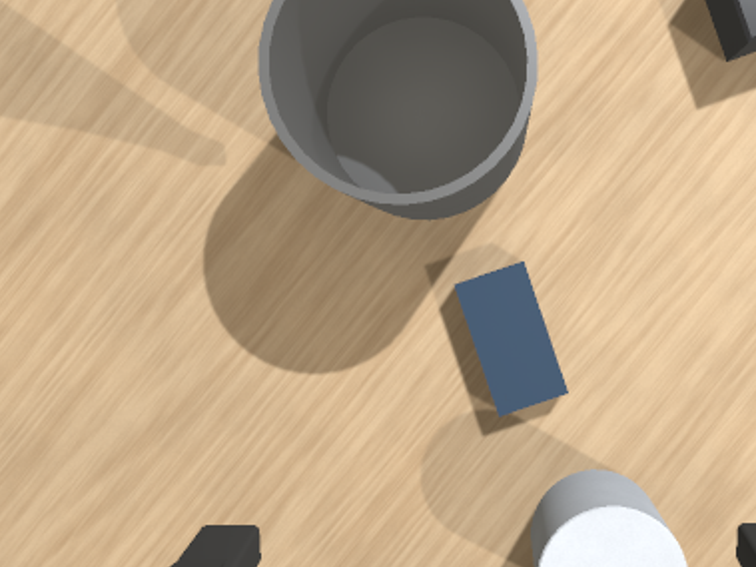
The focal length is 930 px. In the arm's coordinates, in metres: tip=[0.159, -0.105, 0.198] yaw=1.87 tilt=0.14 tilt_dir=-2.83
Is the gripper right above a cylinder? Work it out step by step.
Cylinder: pixel (607, 564)
Spot straight below the gripper: (498, 399)
Error right in the image ~ 0.035 m
Error up in the image ~ -0.049 m
Image right, in the arm's axes = (cos(yaw), sin(yaw)) = (cos(1.87), sin(1.87)) = (-0.295, 0.956)
Image up, in the arm's axes = (-sin(yaw), cos(yaw)) = (-0.956, -0.295)
Move = error right * image right + error up * image up = 0.035 * (-0.295, 0.956) + (-0.049) * (-0.956, -0.295) = (0.037, 0.048) m
Target = tip + move = (0.159, -0.105) + (0.037, 0.048) = (0.196, -0.057) m
Distance to move = sqrt(0.037**2 + 0.048**2) = 0.061 m
Lined up (within 0.02 m)? 0.061 >= 0.02, so no
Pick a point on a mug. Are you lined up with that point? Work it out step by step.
Mug: pixel (399, 62)
Spot straight below the gripper: (498, 399)
Error right in the image ~ -0.037 m
Error up in the image ~ 0.124 m
Image right, in the arm's axes = (cos(yaw), sin(yaw)) = (cos(1.87), sin(1.87)) = (-0.295, 0.956)
Image up, in the arm's axes = (-sin(yaw), cos(yaw)) = (-0.956, -0.295)
Move = error right * image right + error up * image up = -0.037 * (-0.295, 0.956) + 0.124 * (-0.956, -0.295) = (-0.108, -0.072) m
Target = tip + move = (0.159, -0.105) + (-0.108, -0.072) = (0.051, -0.177) m
Distance to move = sqrt((-0.108)**2 + (-0.072)**2) = 0.130 m
Lined up (within 0.02 m)? 0.130 >= 0.02, so no
